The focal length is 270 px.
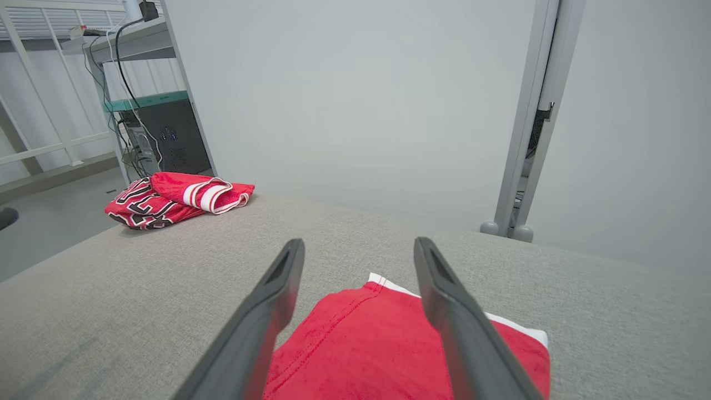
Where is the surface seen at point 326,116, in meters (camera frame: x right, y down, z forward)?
(-0.069, -0.214, 0.718)

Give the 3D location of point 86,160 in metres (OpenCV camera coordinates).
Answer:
(-2.100, -0.296, 2.103)

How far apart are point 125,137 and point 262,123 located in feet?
3.863

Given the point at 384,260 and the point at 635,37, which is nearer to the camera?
the point at 384,260

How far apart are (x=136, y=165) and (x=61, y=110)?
1.064 metres

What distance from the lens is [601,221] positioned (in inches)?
20.74

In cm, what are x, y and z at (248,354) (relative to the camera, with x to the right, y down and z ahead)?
(-2.4, 3.6, 6.3)

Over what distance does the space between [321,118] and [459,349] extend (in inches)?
28.18

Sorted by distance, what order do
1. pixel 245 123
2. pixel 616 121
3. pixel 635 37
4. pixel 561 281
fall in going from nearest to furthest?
pixel 561 281, pixel 635 37, pixel 616 121, pixel 245 123

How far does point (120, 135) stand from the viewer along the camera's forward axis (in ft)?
4.693

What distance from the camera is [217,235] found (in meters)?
0.397

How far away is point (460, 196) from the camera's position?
639mm

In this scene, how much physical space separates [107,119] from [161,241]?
1.580 metres

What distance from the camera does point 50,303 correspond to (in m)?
0.294

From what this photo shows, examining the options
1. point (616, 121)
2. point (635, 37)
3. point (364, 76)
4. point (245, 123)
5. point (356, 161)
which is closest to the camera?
point (635, 37)

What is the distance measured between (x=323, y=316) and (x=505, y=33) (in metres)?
0.548

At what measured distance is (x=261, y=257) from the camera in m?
0.336

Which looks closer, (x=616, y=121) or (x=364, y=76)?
(x=616, y=121)

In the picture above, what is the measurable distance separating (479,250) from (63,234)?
2.019 meters

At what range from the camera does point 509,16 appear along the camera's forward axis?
461mm

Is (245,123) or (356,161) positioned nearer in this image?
(356,161)

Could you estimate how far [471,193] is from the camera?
2.042ft

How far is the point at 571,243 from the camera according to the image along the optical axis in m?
0.571
